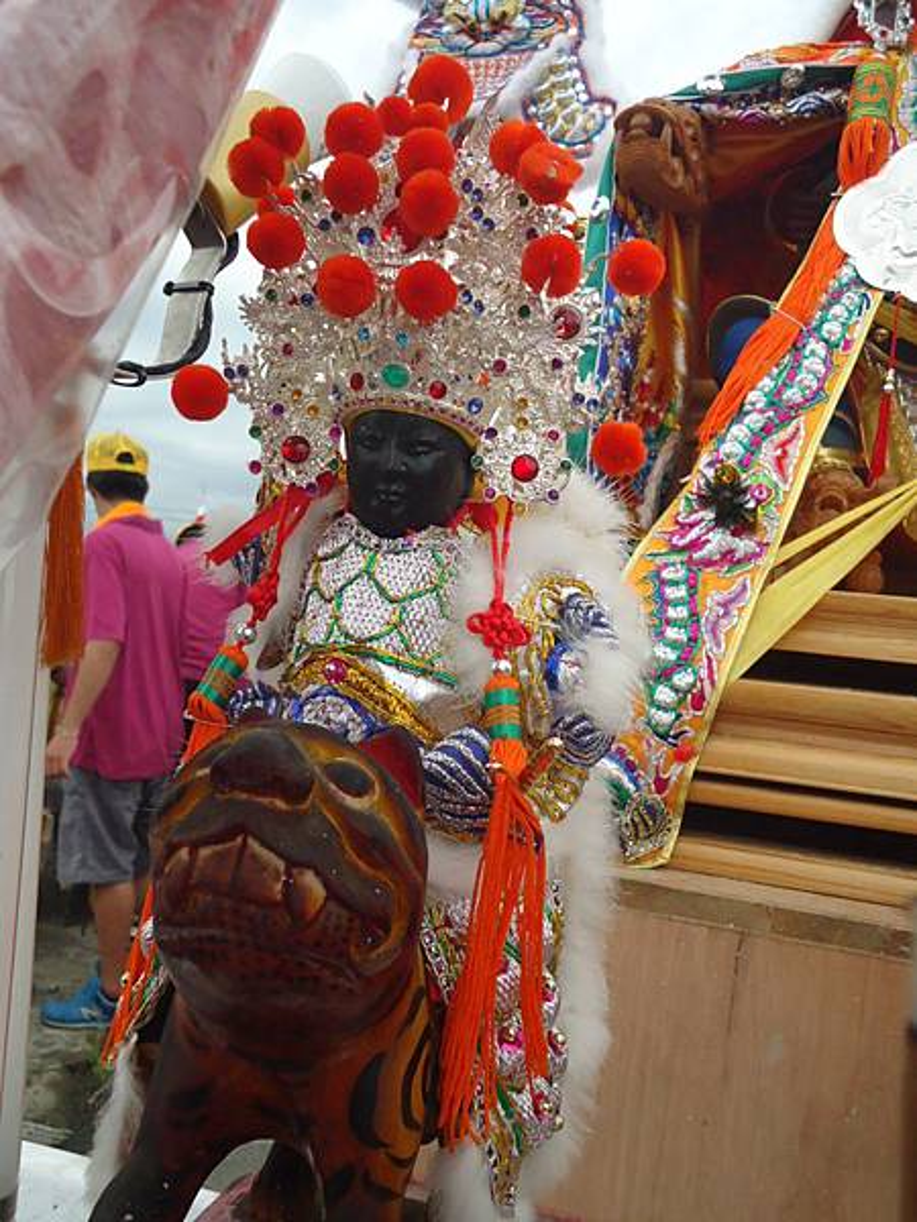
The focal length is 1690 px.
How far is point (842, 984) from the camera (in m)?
1.006
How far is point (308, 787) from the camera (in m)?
0.624
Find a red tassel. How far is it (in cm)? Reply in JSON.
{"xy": [496, 895], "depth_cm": 73.0}
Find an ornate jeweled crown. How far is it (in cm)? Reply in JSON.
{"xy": [424, 298], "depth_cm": 75.3}
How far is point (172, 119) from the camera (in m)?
0.512
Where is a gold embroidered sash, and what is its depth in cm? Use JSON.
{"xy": [724, 563], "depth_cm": 121.6}
